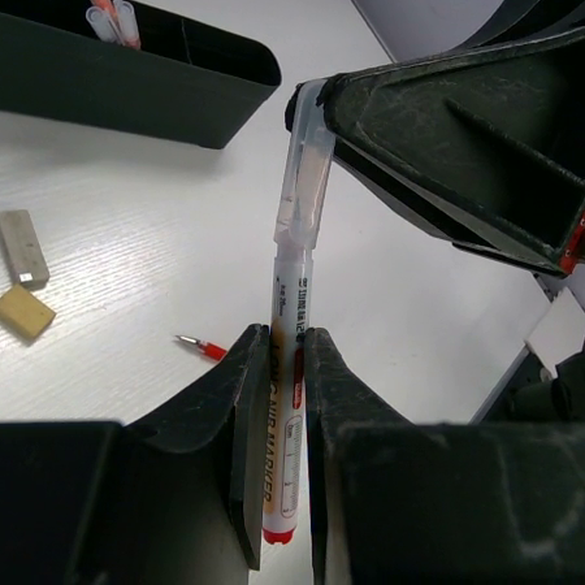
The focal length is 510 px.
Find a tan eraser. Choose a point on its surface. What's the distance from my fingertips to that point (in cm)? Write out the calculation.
Where the fingertips would meet: pixel (288, 336), depth ≈ 14.9 cm
Tan eraser: pixel (20, 311), depth ≈ 32.5 cm
Forward = object depth - fingertip depth = 32.5 - 14.9 = 17.6 cm
Right of the fingertips ≈ -18.0 cm
Down from the fingertips ≈ 0.4 cm
Straight-line distance = sqrt(forward^2 + right^2 + down^2) = sqrt(17.6^2 + (-18.0)^2 + 0.4^2) = 25.2 cm
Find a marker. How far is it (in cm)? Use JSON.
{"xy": [308, 156], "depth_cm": 12.7}
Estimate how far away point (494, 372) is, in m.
0.61
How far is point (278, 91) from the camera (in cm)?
58.8
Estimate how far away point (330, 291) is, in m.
0.51
